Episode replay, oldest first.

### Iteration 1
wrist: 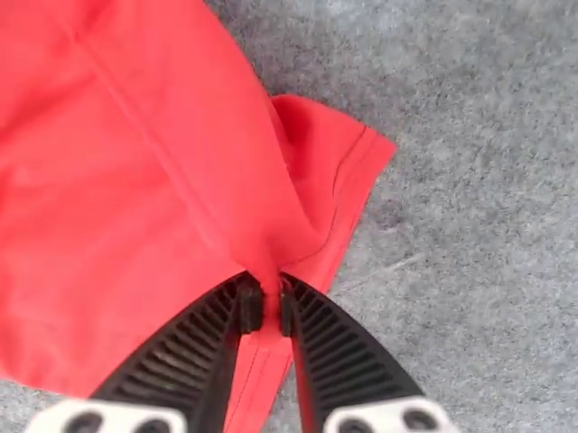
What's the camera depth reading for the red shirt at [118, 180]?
18 centimetres

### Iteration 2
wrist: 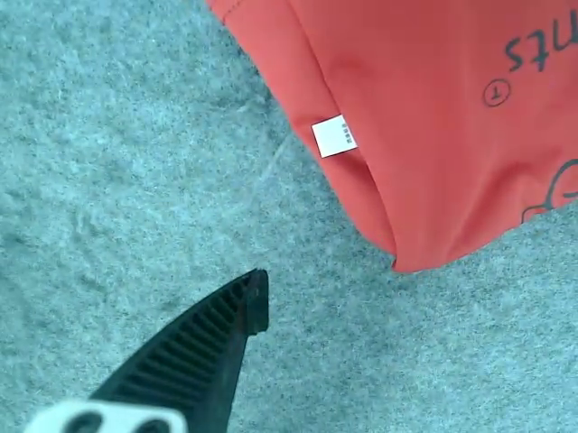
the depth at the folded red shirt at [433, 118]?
17 centimetres
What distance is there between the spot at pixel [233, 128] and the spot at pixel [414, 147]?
8 centimetres
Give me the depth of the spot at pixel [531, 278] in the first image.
21 centimetres

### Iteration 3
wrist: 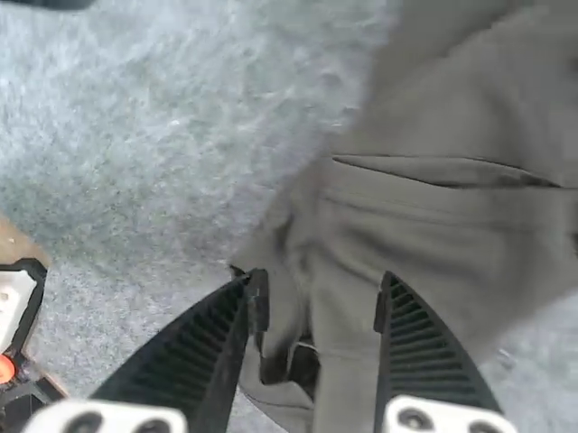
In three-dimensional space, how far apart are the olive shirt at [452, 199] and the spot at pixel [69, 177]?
19 centimetres
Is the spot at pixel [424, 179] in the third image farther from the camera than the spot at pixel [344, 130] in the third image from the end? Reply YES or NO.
YES
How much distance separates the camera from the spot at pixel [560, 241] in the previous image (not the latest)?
21 centimetres
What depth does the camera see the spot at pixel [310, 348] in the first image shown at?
10 centimetres
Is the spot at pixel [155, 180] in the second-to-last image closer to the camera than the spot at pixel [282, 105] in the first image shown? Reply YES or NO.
NO
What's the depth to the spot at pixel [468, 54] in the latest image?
19 centimetres
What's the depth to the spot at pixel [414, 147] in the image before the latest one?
17 centimetres
